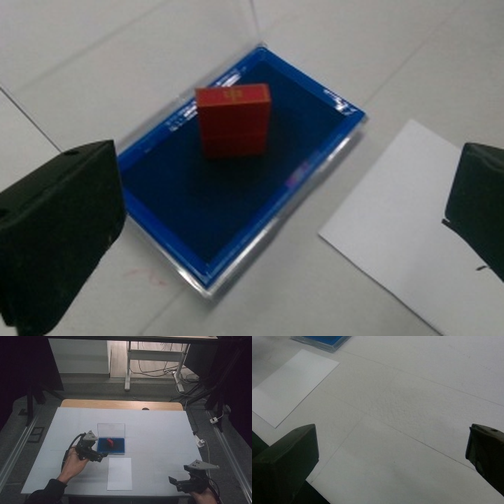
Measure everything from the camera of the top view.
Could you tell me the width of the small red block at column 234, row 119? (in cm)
3.3 centimeters
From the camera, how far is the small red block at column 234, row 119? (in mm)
155 millimeters
